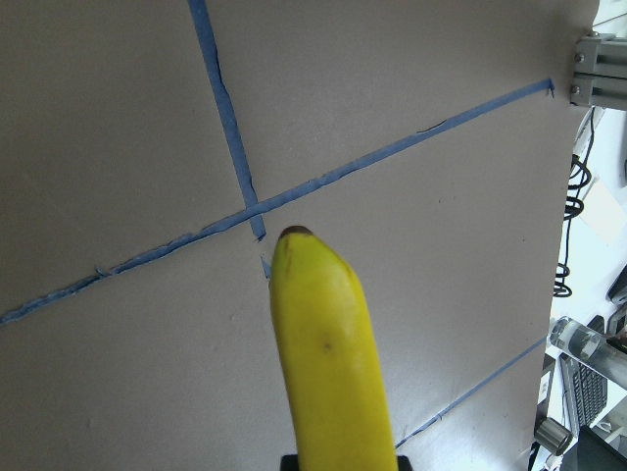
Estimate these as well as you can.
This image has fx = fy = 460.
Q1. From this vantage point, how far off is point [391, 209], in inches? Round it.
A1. 16 inches from the camera.

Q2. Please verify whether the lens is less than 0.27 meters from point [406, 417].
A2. No

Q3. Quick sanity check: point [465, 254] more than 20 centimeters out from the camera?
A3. Yes

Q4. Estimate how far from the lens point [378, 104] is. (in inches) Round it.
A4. Around 14 inches.

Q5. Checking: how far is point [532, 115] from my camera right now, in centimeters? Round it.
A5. Approximately 47 centimeters.

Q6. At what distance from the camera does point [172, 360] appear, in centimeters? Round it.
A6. 35 centimeters or so.

